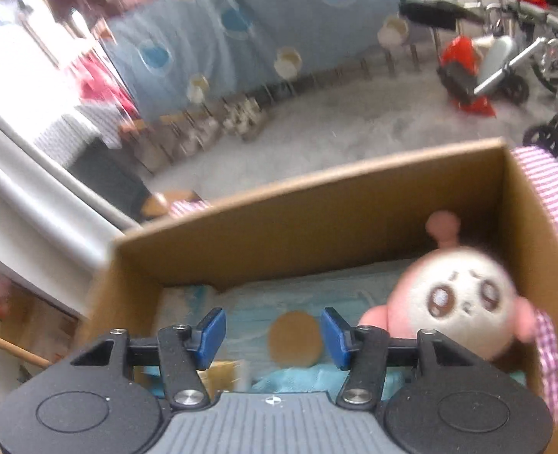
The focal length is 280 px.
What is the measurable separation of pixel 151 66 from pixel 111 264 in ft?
5.336

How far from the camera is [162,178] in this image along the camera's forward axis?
1.674 metres

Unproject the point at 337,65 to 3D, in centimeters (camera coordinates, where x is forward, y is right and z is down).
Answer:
(132.6, 30.6, -85.2)

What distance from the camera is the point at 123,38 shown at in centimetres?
123.9

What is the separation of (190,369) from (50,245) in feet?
3.800

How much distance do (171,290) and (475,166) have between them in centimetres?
32.9

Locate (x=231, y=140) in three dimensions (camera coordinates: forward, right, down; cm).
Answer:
(156.4, -26.7, -48.9)

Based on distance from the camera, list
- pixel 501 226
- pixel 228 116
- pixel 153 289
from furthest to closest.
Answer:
pixel 228 116
pixel 153 289
pixel 501 226

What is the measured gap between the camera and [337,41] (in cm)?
121.1

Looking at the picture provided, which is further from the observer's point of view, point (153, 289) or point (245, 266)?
point (153, 289)

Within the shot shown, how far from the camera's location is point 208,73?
1446mm

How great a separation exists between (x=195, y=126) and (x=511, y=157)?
184.8cm

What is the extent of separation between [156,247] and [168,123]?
1775 millimetres

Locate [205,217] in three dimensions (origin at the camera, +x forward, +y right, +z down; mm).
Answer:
(230, -60, -8)

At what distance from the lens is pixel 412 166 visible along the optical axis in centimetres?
17.2

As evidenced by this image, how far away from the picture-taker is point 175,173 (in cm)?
163.0

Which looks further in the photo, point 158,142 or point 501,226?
point 158,142

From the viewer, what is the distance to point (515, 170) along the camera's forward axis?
14.0 centimetres

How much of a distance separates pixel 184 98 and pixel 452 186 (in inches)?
69.30

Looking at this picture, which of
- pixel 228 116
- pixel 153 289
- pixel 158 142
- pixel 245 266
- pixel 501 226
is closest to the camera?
pixel 501 226

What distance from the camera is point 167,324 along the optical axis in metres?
0.296

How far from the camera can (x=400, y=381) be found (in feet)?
0.526

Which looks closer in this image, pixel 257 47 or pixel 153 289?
pixel 153 289
